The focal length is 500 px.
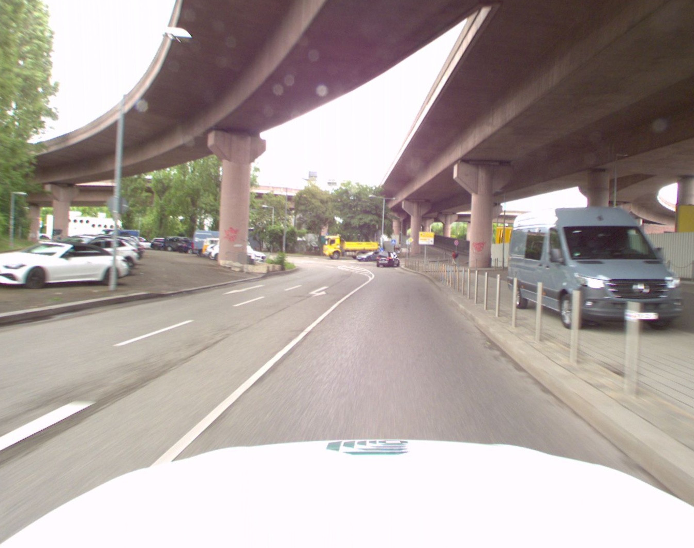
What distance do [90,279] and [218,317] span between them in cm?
785

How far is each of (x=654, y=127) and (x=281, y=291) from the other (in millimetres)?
34639

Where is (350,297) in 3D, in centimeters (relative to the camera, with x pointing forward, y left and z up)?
(1735, -14, -75)

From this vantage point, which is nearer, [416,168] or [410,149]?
[410,149]

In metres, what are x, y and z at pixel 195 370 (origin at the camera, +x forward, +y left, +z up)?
(6.50, 1.91, -1.20)

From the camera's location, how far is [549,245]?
36.8 ft

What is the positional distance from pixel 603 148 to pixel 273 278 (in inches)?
1377

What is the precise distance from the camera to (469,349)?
7796mm

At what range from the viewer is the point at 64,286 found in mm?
16601

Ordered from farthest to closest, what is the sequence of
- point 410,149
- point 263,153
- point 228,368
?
point 410,149, point 263,153, point 228,368

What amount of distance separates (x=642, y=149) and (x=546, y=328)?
124 feet

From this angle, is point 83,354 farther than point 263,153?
No

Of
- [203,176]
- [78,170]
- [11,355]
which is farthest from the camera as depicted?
[203,176]

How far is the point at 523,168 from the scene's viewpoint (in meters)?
65.3

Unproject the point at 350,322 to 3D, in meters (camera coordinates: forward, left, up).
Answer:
(10.82, -0.09, -1.02)

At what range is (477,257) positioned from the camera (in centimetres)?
4619

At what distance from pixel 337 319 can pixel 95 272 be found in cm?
1023

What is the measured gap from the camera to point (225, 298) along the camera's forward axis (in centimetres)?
1624

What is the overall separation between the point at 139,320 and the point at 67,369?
15.0 feet

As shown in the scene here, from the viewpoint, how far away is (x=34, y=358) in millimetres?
7217

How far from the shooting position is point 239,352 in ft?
25.1

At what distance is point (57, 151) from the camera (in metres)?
55.3

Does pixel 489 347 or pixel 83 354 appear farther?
pixel 489 347
